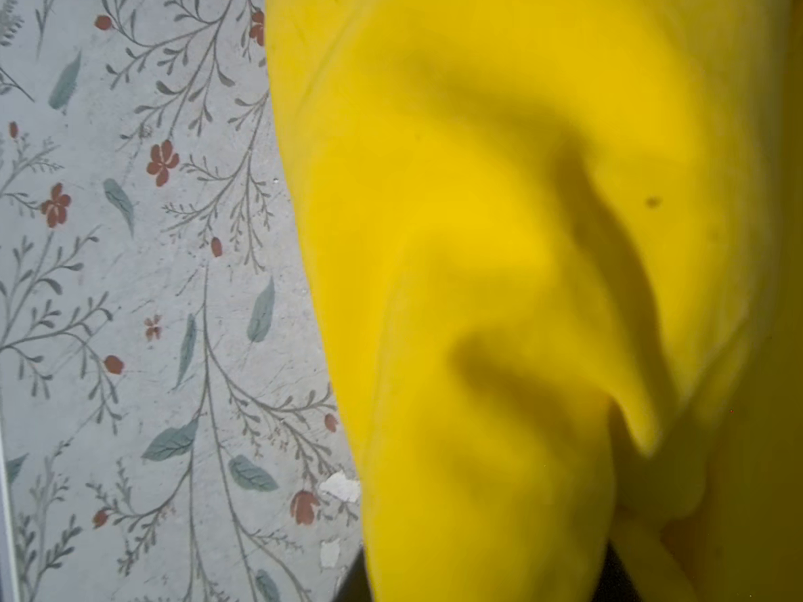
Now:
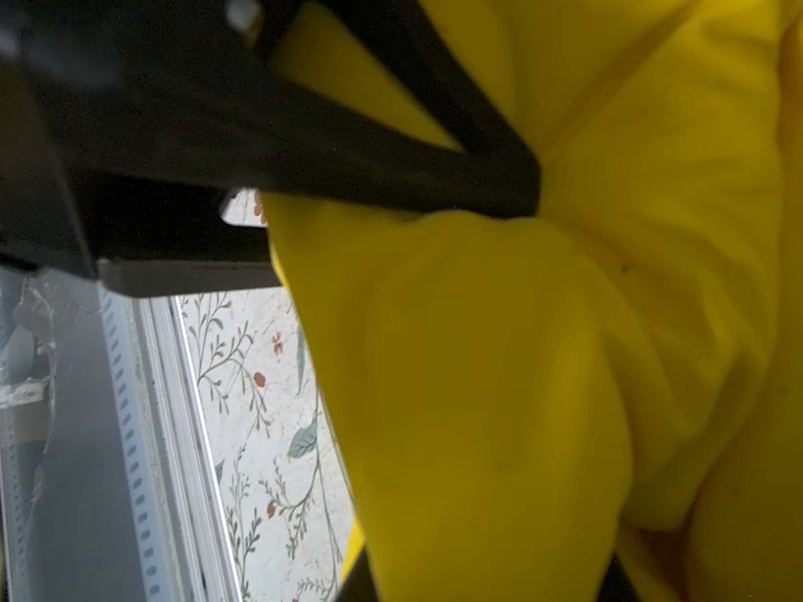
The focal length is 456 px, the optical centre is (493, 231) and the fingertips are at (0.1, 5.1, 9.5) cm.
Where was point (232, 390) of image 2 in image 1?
[62, 370]
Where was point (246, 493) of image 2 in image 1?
[61, 497]
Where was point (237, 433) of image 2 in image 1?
[59, 423]
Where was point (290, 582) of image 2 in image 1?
out of view
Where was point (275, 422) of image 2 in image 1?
[130, 417]
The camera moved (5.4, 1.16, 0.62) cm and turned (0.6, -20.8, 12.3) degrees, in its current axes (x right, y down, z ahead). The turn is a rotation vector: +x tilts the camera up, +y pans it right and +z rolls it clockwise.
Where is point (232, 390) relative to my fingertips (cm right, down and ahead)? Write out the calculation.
In image 1: (62, 370)
Lens distortion: small
Corrected for the turn = (62, 370) rotated by (-0.6, 20.8, -12.3) degrees = (331, 402)
Shift in x = 331 - 232 = 99 px
Pixels from centre = 331 - 493 = -162 px
Depth = (focal length * move right - pixels from centre * move ahead) / shift = (456 * 5.4 - (-162) * 0.62) / 99 = (2462.4 - (-100.44)) / 99 = 2562.84 / 99 = 25.9 cm
Right of the camera: about -14.8 cm
Down from the camera: about 8.4 cm
Offset = (right, down, depth) - fingertips = (-14.8, 8.4, 25.9) - (0.1, 5.1, 9.5) = (-14.9, 3.3, 16.4) cm
Between the fingers? no
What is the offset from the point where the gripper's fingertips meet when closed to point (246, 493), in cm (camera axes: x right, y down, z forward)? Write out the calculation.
In image 1: (61, 497)
Lens distortion: small
Corrected for the turn = (61, 497) rotated by (-0.6, 20.8, -12.3) degrees = (349, 504)
Shift in x = 349 - 246 = 103 px
Pixels from centre = 349 - 493 = -144 px
Depth = (focal length * move right - pixels from centre * move ahead) / shift = (456 * 5.4 - (-144) * 0.62) / 103 = (2462.4 - (-89.28)) / 103 = 2551.68 / 103 = 24.8 cm
Right of the camera: about -13.4 cm
Down from the camera: about 13.4 cm
Offset = (right, down, depth) - fingertips = (-13.4, 13.4, 24.8) - (0.1, 5.1, 9.5) = (-13.5, 8.3, 15.3) cm
Between the fingers? no
